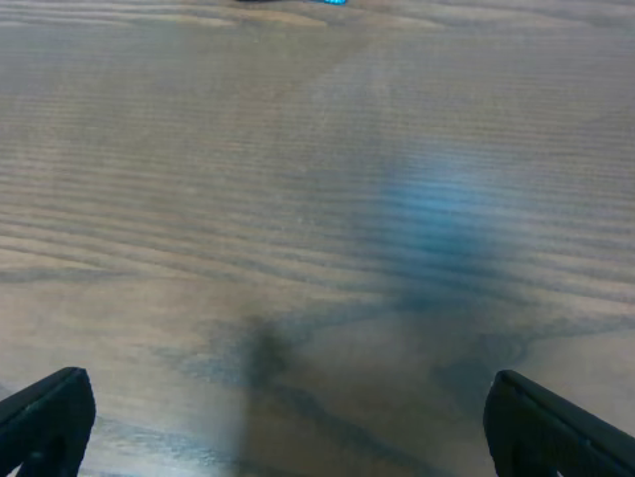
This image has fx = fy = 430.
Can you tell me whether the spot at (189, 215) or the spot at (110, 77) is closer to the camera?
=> the spot at (189, 215)
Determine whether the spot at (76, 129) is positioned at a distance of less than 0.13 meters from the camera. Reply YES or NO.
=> NO
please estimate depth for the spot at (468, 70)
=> 0.256 meters
